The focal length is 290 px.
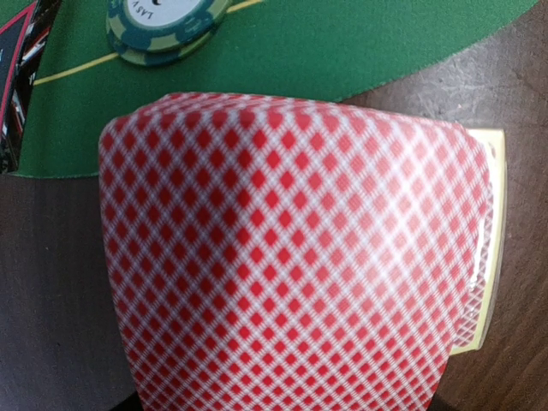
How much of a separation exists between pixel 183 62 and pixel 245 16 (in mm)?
21

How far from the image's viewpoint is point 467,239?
0.154ft

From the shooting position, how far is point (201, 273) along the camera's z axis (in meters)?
0.045

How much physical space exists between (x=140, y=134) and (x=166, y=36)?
0.136ft

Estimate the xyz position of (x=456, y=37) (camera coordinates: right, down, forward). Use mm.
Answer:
(51, -52, 63)

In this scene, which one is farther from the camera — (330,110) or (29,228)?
(29,228)

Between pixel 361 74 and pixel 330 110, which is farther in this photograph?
pixel 361 74

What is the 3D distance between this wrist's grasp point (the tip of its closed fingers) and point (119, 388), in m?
0.090

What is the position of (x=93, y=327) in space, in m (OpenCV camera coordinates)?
(-0.081, 0.049, 0.100)

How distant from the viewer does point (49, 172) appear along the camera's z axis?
3.20 inches

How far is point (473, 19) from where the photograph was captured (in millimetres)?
60

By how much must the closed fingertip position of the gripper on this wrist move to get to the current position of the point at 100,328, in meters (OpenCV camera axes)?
(-0.078, -0.004, 0.007)

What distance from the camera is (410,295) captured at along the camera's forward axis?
4.8 cm

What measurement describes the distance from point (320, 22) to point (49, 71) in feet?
0.309

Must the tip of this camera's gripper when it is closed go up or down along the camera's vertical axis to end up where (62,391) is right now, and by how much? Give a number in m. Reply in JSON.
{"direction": "down", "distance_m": 0.058}

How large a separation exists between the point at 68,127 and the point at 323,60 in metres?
0.085

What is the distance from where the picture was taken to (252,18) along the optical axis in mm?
66

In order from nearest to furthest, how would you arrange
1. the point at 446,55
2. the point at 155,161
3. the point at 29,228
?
the point at 155,161
the point at 446,55
the point at 29,228

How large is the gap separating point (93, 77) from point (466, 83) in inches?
4.55

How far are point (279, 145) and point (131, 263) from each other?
0.032 m

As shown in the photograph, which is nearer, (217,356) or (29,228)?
(217,356)

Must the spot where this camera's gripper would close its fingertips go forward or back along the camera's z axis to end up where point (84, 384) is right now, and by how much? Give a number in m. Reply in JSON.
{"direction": "forward", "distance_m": 0.020}

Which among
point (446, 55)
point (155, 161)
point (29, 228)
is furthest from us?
point (29, 228)

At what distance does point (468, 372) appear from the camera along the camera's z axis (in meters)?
0.095

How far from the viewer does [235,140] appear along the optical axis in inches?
1.62

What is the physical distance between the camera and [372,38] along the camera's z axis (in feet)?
0.215

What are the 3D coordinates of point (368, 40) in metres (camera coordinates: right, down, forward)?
(0.023, -0.047, 0.066)
